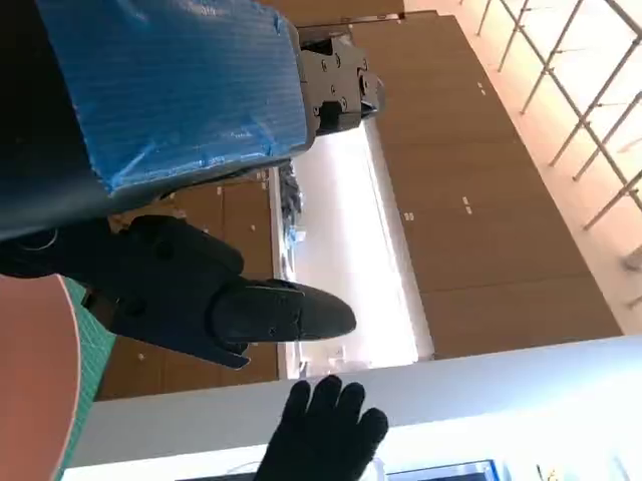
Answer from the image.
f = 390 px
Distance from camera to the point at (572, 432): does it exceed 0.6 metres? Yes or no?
Yes.
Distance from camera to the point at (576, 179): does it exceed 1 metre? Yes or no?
Yes.
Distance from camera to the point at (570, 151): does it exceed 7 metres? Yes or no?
No.
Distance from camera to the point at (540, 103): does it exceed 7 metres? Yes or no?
No.
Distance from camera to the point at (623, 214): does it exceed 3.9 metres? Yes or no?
No.
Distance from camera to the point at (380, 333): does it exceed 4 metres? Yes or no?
No.
